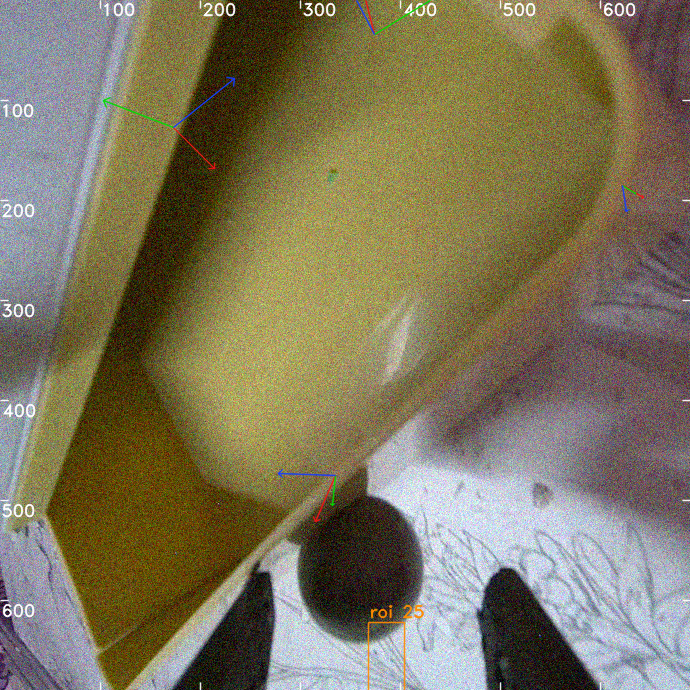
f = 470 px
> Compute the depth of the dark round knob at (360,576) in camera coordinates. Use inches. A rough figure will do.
4in
